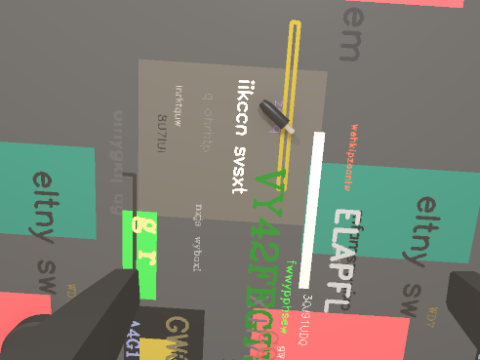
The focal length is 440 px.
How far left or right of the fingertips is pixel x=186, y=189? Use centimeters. left by 7.8 cm
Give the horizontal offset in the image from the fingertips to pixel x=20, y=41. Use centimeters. left by 23.0 cm
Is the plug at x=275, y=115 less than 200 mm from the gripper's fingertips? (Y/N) N
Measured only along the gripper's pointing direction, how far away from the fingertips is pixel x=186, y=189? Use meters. approximately 0.310 m
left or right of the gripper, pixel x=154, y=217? left
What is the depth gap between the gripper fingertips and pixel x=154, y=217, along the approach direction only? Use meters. approximately 0.309 m
